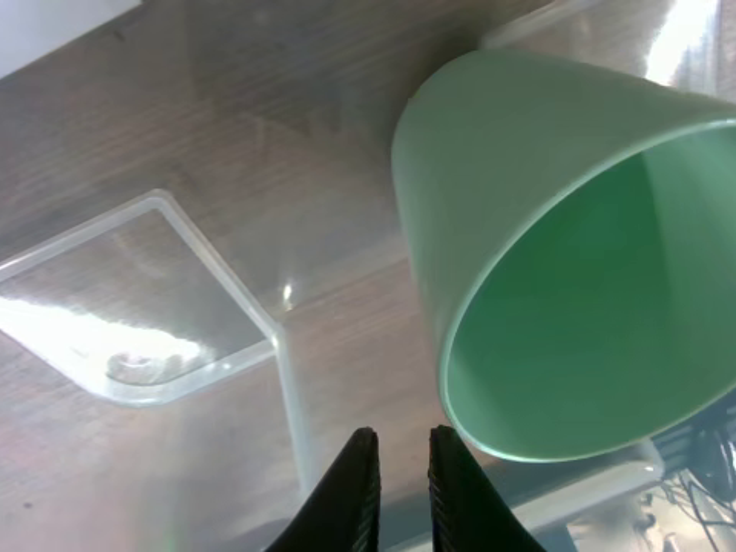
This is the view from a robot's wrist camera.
Is the surface at (647, 313) nearer to the point the photo was taken from than the surface at (431, 476)? Write 1 for yes and 0 for no. 0
What's the depth of the surface at (215, 434) in this frame? I need it in centimeters. Reply in plain English. The surface at (215, 434) lies at roughly 23.1 cm from the camera.
From the camera, how far is the surface at (672, 262)? I need it in centimeters. Reply in plain English. The camera sees the surface at (672, 262) at a depth of 11.5 cm.
Now determine: the surface at (451, 514) or the surface at (338, 54), which is farther from the camera? Reply in plain English. When the surface at (451, 514) and the surface at (338, 54) are compared by camera distance, the farther is the surface at (338, 54).
Say the depth of the surface at (336, 506). I need it in centimeters. Reply in plain English. The z-distance from the camera to the surface at (336, 506) is 6.5 cm.
